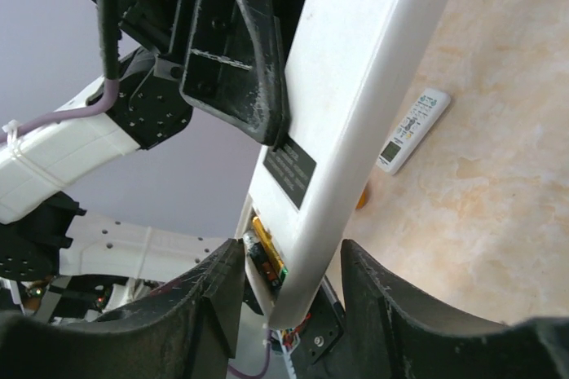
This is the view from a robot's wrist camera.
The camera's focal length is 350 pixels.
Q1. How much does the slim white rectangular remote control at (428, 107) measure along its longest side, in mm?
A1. approximately 130 millimetres

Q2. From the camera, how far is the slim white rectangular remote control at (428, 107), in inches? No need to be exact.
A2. approximately 19 inches

